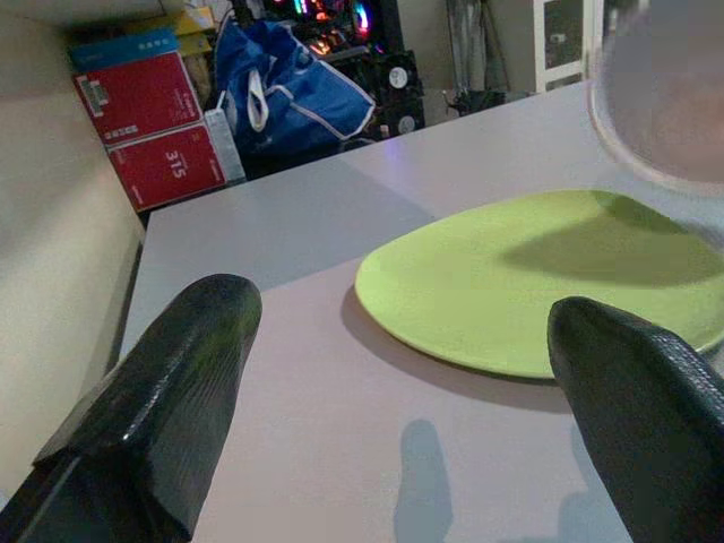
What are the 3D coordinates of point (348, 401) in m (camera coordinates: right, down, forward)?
(-0.008, 0.068, 0.244)

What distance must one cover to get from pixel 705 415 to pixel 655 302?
233 mm

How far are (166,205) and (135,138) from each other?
0.363ft

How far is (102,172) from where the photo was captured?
61.5 centimetres

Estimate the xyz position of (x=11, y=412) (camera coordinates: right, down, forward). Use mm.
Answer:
(-187, 73, 242)

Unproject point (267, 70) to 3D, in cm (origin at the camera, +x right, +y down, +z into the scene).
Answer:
(-17.3, -36.2, 81.0)

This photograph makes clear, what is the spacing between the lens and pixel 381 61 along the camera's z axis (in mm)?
1029

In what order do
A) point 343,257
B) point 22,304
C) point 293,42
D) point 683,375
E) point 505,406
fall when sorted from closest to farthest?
point 683,375 → point 505,406 → point 22,304 → point 343,257 → point 293,42

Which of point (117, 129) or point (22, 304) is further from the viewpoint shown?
point (117, 129)

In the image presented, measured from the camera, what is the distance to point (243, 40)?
0.79 metres

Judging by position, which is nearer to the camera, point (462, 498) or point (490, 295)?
point (462, 498)

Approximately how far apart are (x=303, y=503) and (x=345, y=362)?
0.09 meters

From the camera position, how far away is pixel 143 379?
0.06m

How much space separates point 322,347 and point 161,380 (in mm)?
230

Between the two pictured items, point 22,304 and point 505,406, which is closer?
point 505,406

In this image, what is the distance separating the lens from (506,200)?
40.9cm

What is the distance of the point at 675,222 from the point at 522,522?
0.904ft

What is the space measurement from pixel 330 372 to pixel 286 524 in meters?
0.09

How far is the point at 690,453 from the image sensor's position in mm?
61

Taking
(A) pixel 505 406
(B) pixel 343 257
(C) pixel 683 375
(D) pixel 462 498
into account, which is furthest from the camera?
(B) pixel 343 257

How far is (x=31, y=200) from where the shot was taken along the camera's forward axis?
35.6 cm

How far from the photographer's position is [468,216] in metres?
0.40

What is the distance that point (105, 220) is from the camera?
54.3 centimetres
